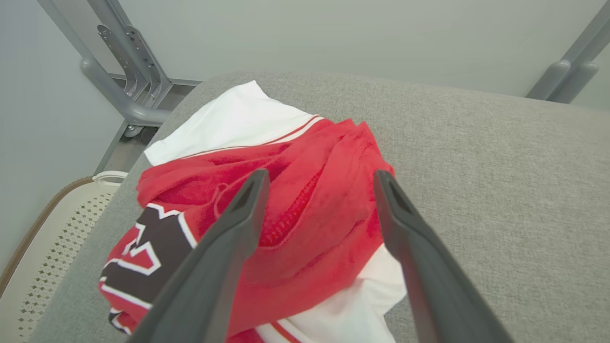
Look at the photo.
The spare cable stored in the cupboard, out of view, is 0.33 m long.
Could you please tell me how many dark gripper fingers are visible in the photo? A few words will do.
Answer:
Two gripper fingers
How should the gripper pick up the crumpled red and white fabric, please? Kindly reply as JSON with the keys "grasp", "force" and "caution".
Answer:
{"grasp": "pinch a raised fold near the middle", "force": "gentle but firm", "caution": "lift slowly so the fabric does not slip or snag"}
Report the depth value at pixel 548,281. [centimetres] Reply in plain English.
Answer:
Depth: 16.3 centimetres.
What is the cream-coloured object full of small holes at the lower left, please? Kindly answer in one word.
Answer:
Basket
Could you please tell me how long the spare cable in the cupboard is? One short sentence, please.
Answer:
The spare cable is 0.33 m long.
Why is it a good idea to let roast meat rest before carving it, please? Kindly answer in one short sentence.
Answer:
Resting helps the meat keep more of its juices when it is carved.
